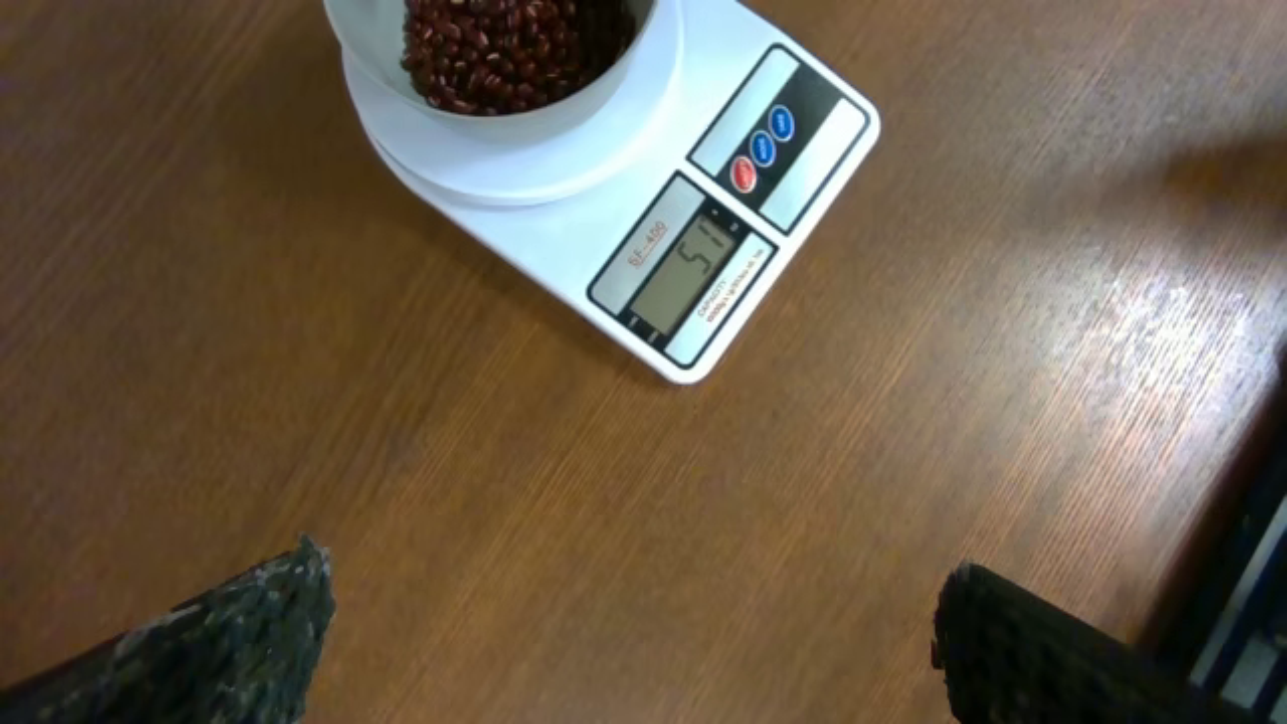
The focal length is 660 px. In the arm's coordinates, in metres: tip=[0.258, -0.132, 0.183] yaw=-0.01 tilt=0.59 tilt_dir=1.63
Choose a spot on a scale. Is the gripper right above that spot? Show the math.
Scale: at (654, 208)
Where the gripper would land: (660, 497)
Error right in the image ≈ -0.003 m
Error up in the image ≈ 0.123 m
Image right, in the arm's axes = (cos(yaw), sin(yaw)) = (cos(-0.01), sin(-0.01)) = (1.000, -0.010)
Image up, in the arm's axes = (-sin(yaw), cos(yaw)) = (0.010, 1.000)
Move = error right × image right + error up × image up = -0.003 × (1.000, -0.010) + 0.123 × (0.010, 1.000) = (-0.002, 0.123) m
New position = tip + move = (0.258, -0.132) + (-0.002, 0.123) = (0.256, -0.009) m
Distance to move = √((-0.002)² + 0.123²) = 0.123 m
Lined up (within 0.02 m)? 0.123 ≥ 0.02, so no
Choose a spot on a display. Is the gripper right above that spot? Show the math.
Display: at (698, 254)
Where the gripper would land: (660, 497)
Error right in the image ≈ 0.016 m
Error up in the image ≈ 0.104 m
Image right, in the arm's axes = (cos(yaw), sin(yaw)) = (cos(-0.01), sin(-0.01)) = (1.000, -0.010)
Image up, in the arm's axes = (-sin(yaw), cos(yaw)) = (0.010, 1.000)
Move = error right × image right + error up × image up = 0.016 × (1.000, -0.010) + 0.104 × (0.010, 1.000) = (0.017, 0.104) m
New position = tip + move = (0.258, -0.132) + (0.017, 0.104) = (0.275, -0.028) m
Distance to move = √(0.017² + 0.104²) = 0.105 m
Lined up (within 0.02 m)? 0.105 ≥ 0.02, so no
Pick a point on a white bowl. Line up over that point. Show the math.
White bowl: at (364, 31)
Where the gripper would land: (660, 497)
Error right in the image ≈ -0.110 m
Error up in the image ≈ 0.173 m
Image right, in the arm's axes = (cos(yaw), sin(yaw)) = (cos(-0.01), sin(-0.01)) = (1.000, -0.010)
Image up, in the arm's axes = (-sin(yaw), cos(yaw)) = (0.010, 1.000)
Move = error right × image right + error up × image up = -0.110 × (1.000, -0.010) + 0.173 × (0.010, 1.000) = (-0.108, 0.174) m
New position = tip + move = (0.258, -0.132) + (-0.108, 0.174) = (0.150, 0.042) m
Distance to move = √((-0.108)² + 0.174²) = 0.205 m
Lined up before moving (within 0.02 m)? 0.205 ≥ 0.02, so no
